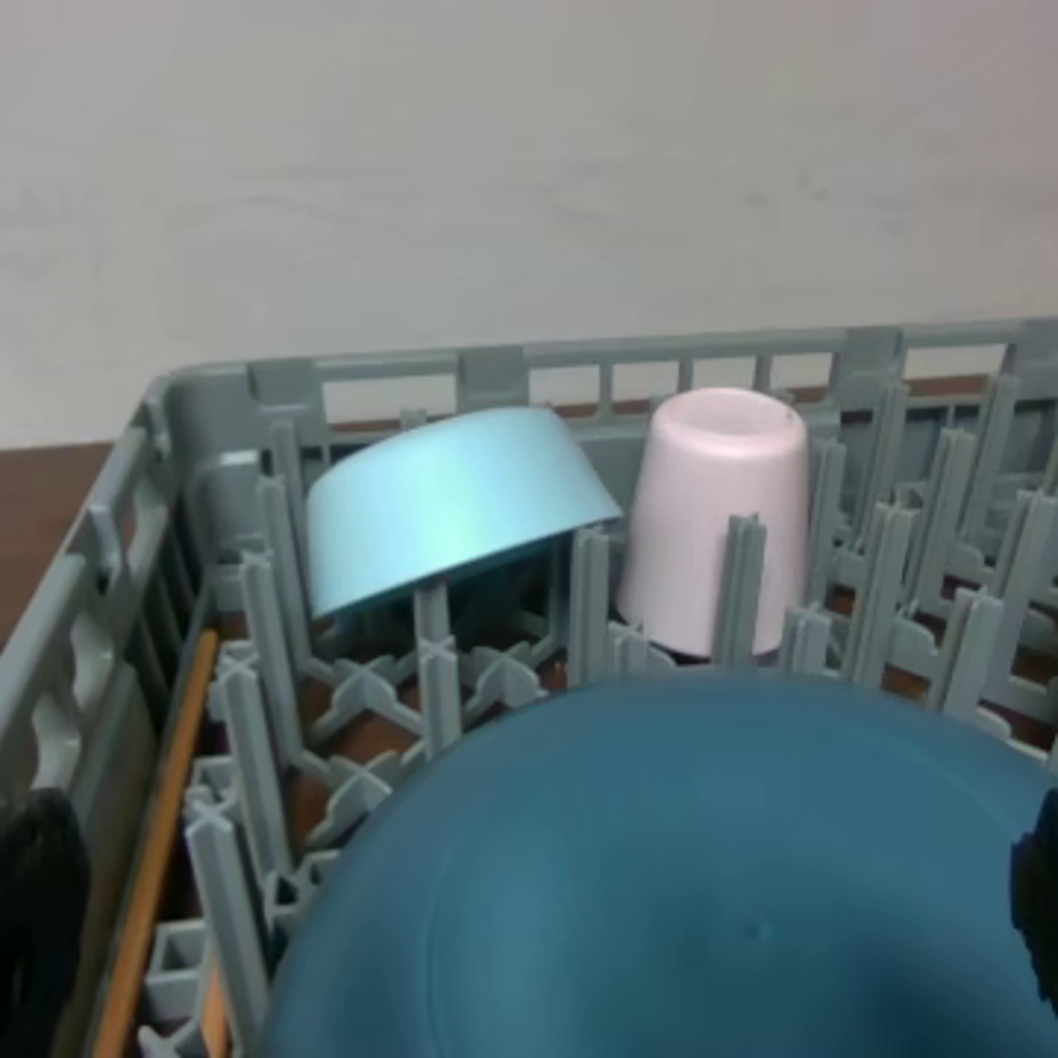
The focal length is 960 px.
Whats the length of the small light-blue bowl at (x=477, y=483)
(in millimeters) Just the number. 96
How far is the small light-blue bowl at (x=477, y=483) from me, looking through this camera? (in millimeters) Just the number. 305
